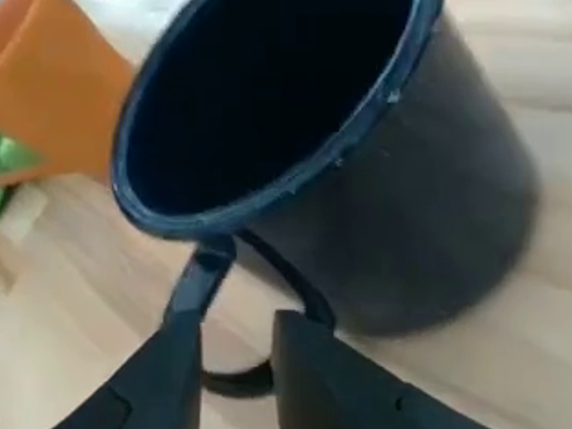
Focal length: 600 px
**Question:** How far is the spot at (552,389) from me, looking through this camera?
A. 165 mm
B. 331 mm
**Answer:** A. 165 mm

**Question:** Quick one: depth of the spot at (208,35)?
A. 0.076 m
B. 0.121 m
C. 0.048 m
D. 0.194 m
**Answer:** D. 0.194 m

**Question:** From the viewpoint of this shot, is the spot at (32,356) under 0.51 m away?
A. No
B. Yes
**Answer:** B. Yes

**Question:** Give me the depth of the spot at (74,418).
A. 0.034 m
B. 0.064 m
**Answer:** B. 0.064 m

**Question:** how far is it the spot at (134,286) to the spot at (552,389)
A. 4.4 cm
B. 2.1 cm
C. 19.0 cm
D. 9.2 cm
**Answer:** C. 19.0 cm

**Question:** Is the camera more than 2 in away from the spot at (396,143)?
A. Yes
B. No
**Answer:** A. Yes

